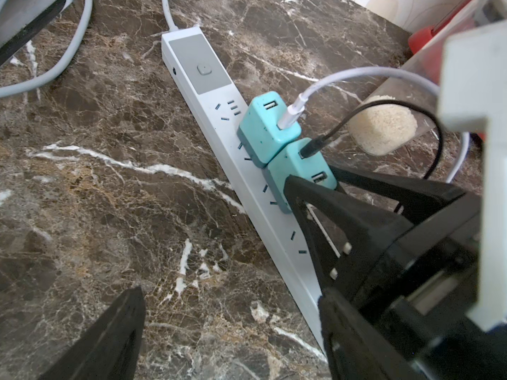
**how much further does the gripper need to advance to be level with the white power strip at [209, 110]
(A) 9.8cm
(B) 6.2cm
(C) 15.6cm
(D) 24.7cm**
C

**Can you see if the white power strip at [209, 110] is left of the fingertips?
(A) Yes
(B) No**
A

